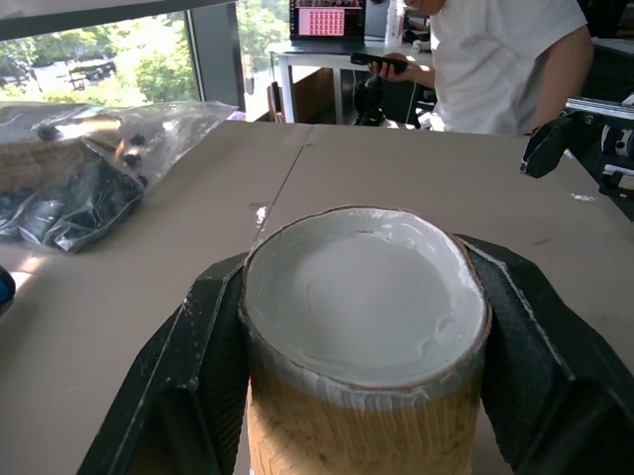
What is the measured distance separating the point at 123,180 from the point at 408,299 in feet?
1.332

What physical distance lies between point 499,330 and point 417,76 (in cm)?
112.9

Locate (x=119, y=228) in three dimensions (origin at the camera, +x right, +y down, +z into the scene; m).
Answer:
(-0.206, -0.012, 0.401)

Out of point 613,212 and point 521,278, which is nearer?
point 521,278

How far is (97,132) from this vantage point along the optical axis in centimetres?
43.6

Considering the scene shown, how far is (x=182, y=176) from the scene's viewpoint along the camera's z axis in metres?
0.492

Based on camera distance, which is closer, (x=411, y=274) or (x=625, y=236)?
(x=411, y=274)

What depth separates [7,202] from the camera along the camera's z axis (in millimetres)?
382

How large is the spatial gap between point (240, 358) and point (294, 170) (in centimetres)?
44.5

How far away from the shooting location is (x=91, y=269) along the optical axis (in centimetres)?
34.6

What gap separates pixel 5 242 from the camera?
37.5 centimetres

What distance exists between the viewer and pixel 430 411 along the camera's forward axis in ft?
0.211

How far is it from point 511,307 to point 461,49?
0.981 m

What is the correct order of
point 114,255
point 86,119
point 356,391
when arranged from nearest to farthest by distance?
point 356,391 → point 114,255 → point 86,119

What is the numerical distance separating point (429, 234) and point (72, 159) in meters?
0.419

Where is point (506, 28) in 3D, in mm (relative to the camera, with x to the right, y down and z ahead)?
(389, -437, 791)

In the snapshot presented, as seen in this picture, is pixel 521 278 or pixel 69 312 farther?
pixel 69 312

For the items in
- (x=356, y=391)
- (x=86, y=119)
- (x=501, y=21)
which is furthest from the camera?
(x=501, y=21)

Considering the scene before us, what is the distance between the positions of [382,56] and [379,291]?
41.48 inches

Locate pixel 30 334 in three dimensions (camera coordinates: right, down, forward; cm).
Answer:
(-21.3, 7.1, 28.4)

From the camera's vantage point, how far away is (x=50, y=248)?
36.9cm

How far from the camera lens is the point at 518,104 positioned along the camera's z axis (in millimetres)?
873

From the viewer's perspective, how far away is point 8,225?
36.3cm
